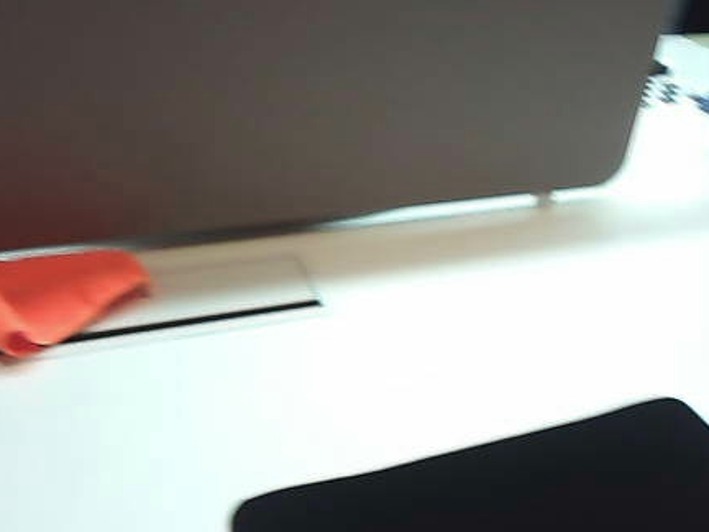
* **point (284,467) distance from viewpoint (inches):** 19.9
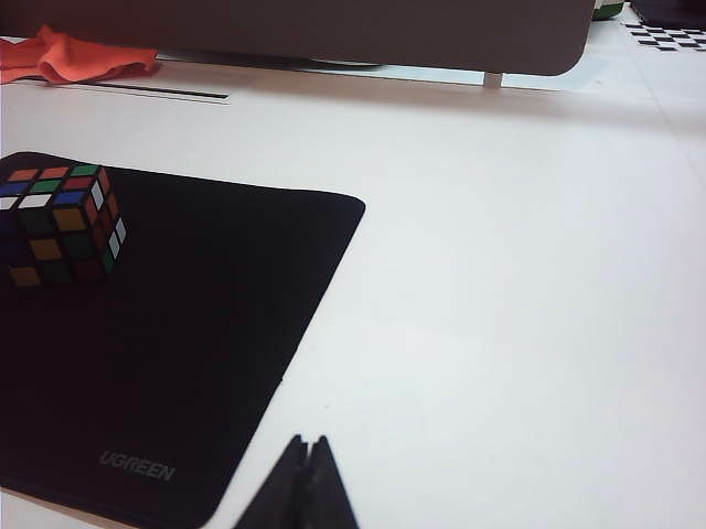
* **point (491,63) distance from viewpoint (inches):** 25.0
